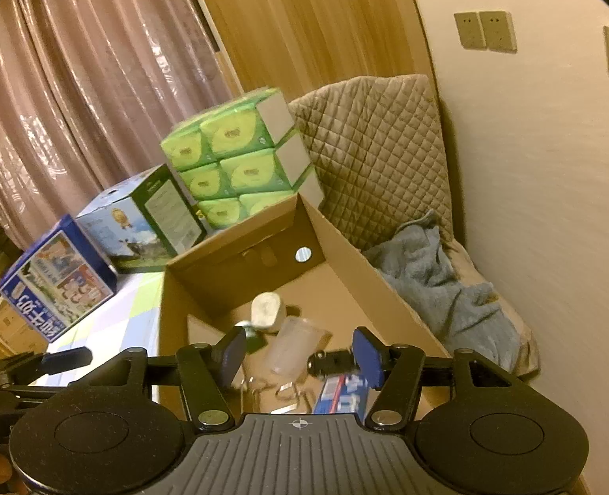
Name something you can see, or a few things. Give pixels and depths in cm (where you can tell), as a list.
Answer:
- car (331,361): 30.3 cm
- crumpled grey-blue towel (438,281)
- quilted beige cushion (379,146): 67.6 cm

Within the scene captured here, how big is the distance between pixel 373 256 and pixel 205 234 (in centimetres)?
42.4

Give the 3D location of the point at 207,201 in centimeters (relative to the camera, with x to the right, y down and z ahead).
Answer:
(-21.0, -10.1, 61.2)

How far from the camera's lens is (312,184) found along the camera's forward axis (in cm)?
56.4

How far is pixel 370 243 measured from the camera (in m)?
0.787

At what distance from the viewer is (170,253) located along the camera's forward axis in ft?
1.853

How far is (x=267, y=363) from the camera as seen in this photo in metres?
0.335

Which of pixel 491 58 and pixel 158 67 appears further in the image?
pixel 158 67

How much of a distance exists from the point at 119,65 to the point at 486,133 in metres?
1.573

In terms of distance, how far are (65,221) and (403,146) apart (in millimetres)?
837

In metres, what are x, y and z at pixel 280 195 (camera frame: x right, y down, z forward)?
(-0.043, -0.092, 0.519)

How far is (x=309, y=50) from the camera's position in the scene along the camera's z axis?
1.875 feet

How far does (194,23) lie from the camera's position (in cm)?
103.3

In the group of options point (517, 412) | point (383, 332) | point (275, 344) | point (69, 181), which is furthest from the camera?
point (69, 181)

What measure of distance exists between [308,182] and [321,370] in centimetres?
35.7

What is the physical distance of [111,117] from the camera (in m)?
1.178

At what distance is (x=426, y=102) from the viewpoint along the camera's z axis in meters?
0.627

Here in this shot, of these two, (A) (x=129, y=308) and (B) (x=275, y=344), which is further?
(A) (x=129, y=308)
